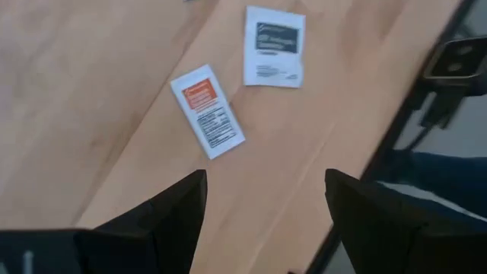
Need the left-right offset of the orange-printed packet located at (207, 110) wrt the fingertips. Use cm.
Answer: left: 3.9
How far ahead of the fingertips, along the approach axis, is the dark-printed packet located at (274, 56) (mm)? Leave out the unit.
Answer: 106
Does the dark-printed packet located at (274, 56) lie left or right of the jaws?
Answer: right
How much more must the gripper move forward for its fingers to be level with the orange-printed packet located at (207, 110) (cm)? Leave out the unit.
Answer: 8.1
